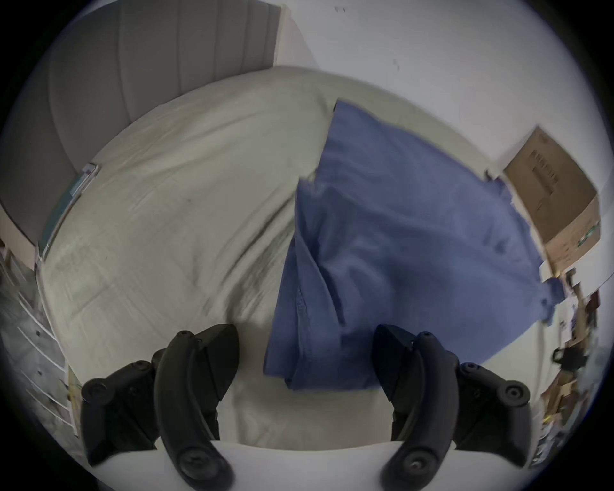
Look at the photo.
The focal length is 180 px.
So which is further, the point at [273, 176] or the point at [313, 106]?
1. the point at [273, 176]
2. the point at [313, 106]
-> 2. the point at [313, 106]
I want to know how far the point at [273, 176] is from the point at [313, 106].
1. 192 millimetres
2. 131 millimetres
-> 1. 192 millimetres
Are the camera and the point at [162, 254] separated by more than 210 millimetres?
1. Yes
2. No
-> 2. No
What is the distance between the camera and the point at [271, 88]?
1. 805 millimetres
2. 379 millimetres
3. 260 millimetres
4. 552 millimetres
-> 3. 260 millimetres
